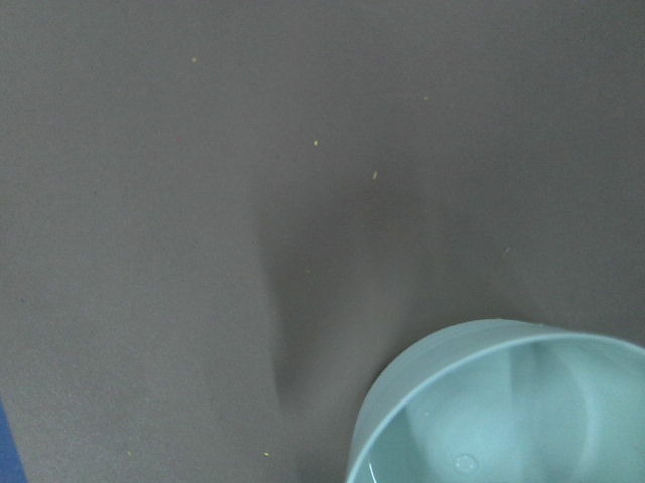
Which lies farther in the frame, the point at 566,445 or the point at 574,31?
the point at 566,445

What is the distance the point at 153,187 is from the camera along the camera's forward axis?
15.9 centimetres

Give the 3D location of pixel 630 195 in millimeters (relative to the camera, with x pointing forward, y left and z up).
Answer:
(173, -114, 18)

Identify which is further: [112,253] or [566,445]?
[566,445]

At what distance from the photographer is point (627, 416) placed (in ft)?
0.575

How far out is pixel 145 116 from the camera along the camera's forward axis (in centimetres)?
15.4

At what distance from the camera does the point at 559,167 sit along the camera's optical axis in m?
0.169

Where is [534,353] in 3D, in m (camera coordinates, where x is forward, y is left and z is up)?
(0.179, -0.081, -0.042)

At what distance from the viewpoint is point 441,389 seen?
0.588ft

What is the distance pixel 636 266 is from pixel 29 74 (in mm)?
225

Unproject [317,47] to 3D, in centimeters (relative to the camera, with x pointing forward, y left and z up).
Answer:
(15.5, 0.2, 6.5)

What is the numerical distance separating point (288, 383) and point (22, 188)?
114 mm

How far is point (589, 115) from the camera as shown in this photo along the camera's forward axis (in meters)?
0.166

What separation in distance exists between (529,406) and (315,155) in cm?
12.7

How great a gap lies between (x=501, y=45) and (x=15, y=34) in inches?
6.24

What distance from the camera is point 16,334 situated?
16.4cm

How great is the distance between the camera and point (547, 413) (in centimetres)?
18.2

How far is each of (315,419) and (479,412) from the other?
0.208ft

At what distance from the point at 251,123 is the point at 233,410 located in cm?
10.6

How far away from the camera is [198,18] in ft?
0.493
